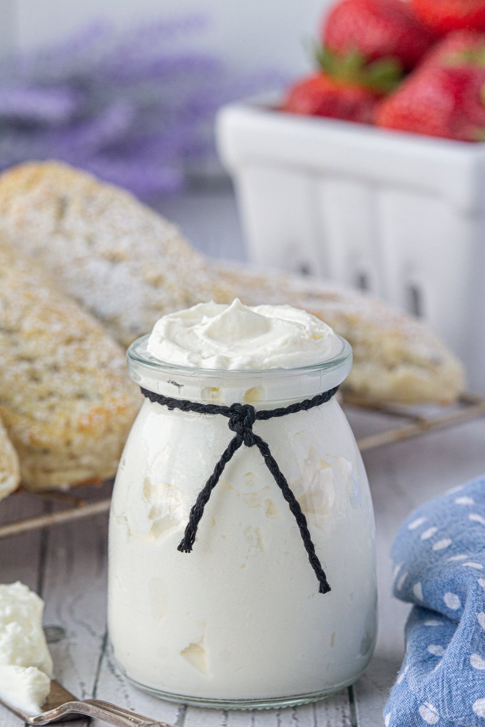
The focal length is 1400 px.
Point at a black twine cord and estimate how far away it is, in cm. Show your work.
Location: (249, 440)
Edges: (214, 405), (323, 592)
Size in the image = √((323 - 214)² + (592 - 405)²) = 216 px
Actual size ≈ 4.4 cm
Depth = focal length × actual size / size in the image = 1400 × 4.4 / 216 = 28.5 cm
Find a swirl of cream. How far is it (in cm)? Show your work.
Location: (242, 337)
Edges: (150, 336), (341, 341)
Size in the image = √((341 - 150)² + (341 - 336)²) = 191 px
Actual size ≈ 4.0 cm
Depth = focal length × actual size / size in the image = 1400 × 4.0 / 191 = 29.3 cm
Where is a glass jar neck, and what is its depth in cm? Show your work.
Location: (236, 381)
Edges: (129, 374), (341, 381)
Size in the image = √((341 - 129)² + (381 - 374)²) = 212 px
Actual size ≈ 4.3 cm
Depth = focal length × actual size / size in the image = 1400 × 4.3 / 212 = 28.4 cm
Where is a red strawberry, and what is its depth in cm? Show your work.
Location: (331, 99)
Edges: (288, 94), (375, 105)
Size in the image = √((375 - 288)² + (105 - 94)²) = 88 px
Actual size ≈ 3.4 cm
Depth = focal length × actual size / size in the image = 1400 × 3.4 / 88 = 54.1 cm
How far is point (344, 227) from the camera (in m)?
0.532
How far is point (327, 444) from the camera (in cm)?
29.1
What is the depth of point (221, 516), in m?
0.283
